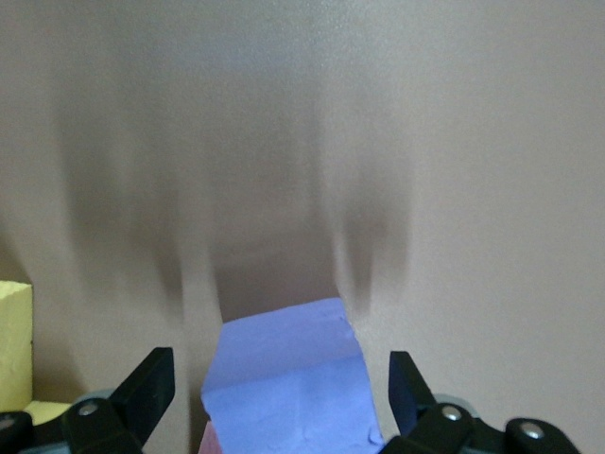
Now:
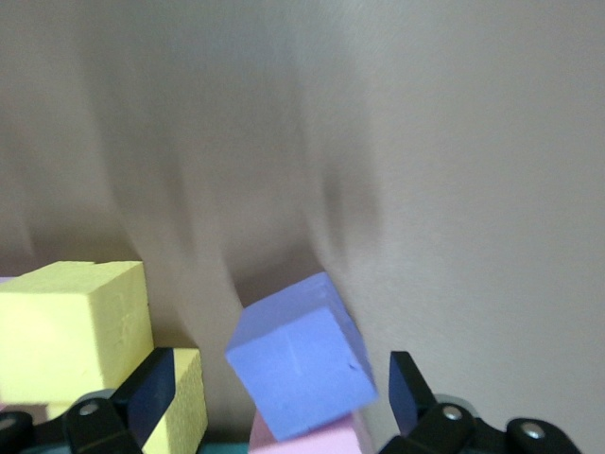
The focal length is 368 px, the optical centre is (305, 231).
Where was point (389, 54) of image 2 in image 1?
[395, 74]
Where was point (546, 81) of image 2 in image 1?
[568, 142]
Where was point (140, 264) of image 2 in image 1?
[27, 288]
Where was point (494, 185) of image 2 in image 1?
[492, 253]
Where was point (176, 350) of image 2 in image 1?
[62, 406]
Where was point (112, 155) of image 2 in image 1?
[8, 136]
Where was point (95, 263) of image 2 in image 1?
out of view
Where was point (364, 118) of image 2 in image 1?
[352, 147]
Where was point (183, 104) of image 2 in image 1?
[120, 86]
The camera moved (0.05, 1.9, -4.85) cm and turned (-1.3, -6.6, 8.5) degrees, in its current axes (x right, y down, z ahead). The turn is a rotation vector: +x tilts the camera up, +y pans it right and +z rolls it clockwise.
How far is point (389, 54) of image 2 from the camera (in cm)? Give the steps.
Match in image 1: (395, 74)
Lens distortion: small
Corrected for the turn = (395, 74) rotated by (1.3, 6.6, -8.5) degrees = (416, 43)
Disparity in x = 416 - 389 = 27 px
Pixels from centre = 416 - 305 = 111 px
Depth = (focal length * move right - pixels from centre * move ahead) / disparity = (368 * 0.05 - 111 * (-4.85)) / 27 = (18.4 - (-538.35)) / 27 = 556.75 / 27 = 20.6 cm
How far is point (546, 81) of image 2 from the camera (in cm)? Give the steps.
Match in image 1: (568, 142)
Lens distortion: small
Corrected for the turn = (568, 142) rotated by (1.3, 6.6, -8.5) degrees = (621, 79)
Disparity in x = 621 - 546 = 75 px
Pixels from centre = 621 - 305 = 316 px
Depth = (focal length * move right - pixels from centre * move ahead) / disparity = (368 * 0.05 - 316 * (-4.85)) / 75 = (18.4 - (-1532.6)) / 75 = 1551 / 75 = 20.7 cm
